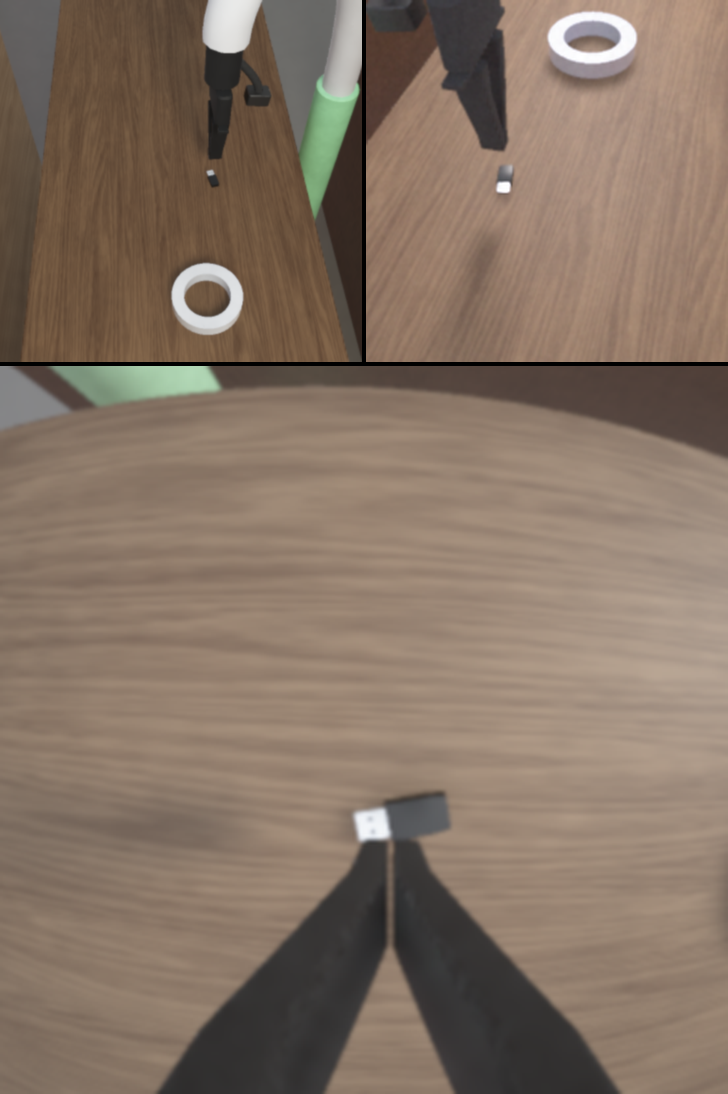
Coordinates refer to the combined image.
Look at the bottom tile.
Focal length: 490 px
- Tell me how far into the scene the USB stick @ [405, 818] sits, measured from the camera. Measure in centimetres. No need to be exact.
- 19 centimetres
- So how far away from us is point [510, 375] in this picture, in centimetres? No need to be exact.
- 59 centimetres
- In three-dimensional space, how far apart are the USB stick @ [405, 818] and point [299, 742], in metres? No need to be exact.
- 0.05 metres
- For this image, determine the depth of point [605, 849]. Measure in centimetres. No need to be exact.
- 20 centimetres
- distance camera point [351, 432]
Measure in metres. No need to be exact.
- 0.17 metres
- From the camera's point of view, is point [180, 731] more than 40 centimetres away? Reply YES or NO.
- NO
